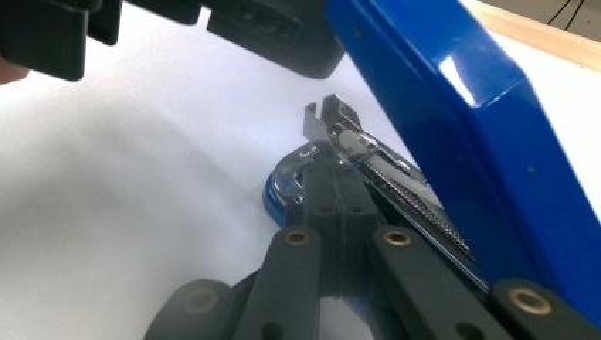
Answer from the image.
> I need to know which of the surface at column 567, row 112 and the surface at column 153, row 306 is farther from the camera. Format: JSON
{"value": "surface at column 567, row 112"}
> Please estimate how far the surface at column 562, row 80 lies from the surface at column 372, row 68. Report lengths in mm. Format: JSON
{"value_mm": 193}
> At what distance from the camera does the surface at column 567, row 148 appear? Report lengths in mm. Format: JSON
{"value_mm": 156}
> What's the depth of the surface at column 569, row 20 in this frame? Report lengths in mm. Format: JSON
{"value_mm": 957}
